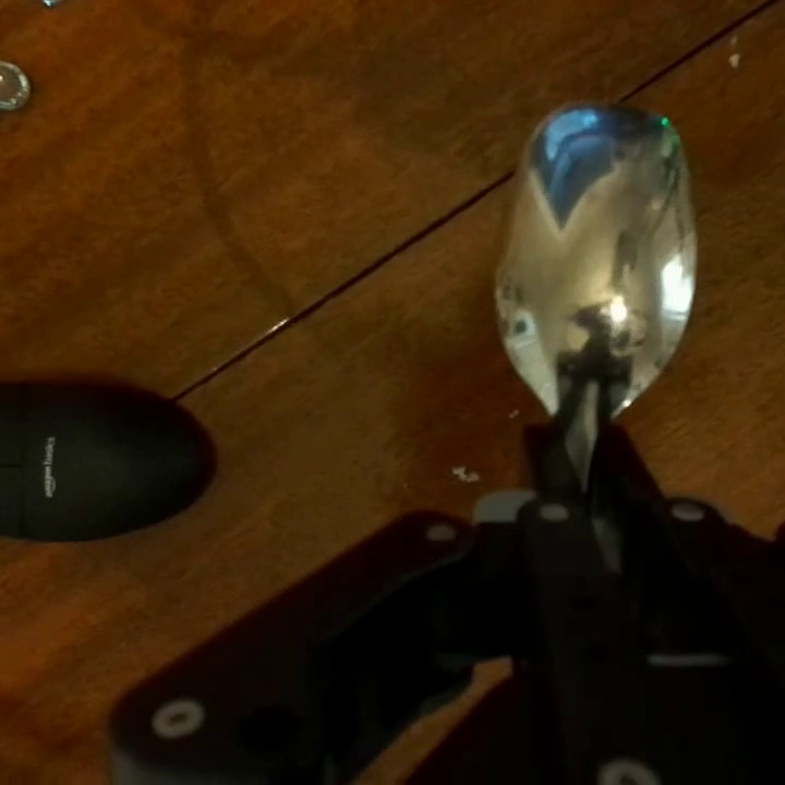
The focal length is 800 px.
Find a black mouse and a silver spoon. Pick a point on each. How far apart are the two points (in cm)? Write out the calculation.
Black mouse: at (71, 461), depth ≈ 29.2 cm
Silver spoon: at (598, 251), depth ≈ 15.5 cm
Gap in the image plane ≈ 17.0 cm
Depth gap = 29.2 - 15.5 = 13.7 cm
Total distance = sqrt(gap in the image plane^2 + depth gap^2) = sqrt(17.0^2 + 13.7^2) = 21.8 cm
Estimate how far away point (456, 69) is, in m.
0.317
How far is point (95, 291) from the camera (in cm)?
32.2
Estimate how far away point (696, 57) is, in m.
0.316
